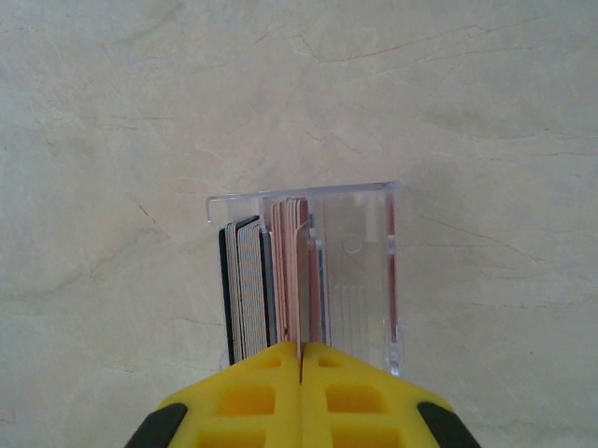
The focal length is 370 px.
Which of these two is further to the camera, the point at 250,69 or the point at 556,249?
the point at 250,69

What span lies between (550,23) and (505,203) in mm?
80

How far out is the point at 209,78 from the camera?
214 mm

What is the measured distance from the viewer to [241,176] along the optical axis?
21.4cm

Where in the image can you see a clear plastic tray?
(360, 270)

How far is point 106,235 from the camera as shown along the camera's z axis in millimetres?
252

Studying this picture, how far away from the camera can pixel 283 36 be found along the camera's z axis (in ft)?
0.65

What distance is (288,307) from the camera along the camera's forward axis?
9.6 centimetres

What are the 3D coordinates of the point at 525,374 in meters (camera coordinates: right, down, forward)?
(0.111, 0.072, 0.175)

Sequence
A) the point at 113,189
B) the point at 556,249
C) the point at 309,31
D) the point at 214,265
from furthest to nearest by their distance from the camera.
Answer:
the point at 113,189 > the point at 214,265 > the point at 309,31 > the point at 556,249

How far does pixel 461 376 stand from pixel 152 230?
0.20 metres

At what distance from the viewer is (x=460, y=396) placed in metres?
0.19

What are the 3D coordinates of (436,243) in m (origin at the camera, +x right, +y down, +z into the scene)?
(0.071, 0.009, 0.183)

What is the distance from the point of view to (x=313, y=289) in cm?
10.0

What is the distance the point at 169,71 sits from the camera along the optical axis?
0.731 feet

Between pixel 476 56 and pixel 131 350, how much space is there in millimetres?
273

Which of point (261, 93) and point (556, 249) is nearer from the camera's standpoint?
point (556, 249)

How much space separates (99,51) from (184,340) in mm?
197
